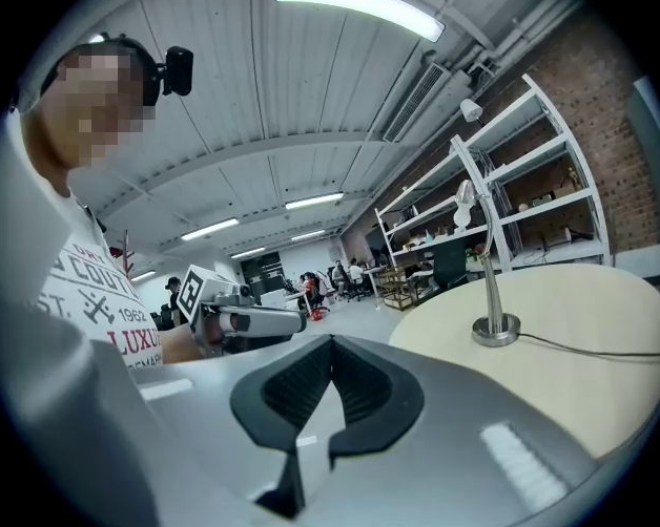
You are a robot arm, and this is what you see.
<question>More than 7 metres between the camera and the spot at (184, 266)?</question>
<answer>no</answer>
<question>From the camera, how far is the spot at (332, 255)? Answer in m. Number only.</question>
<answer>5.06</answer>
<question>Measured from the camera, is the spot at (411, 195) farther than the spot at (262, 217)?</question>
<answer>no</answer>
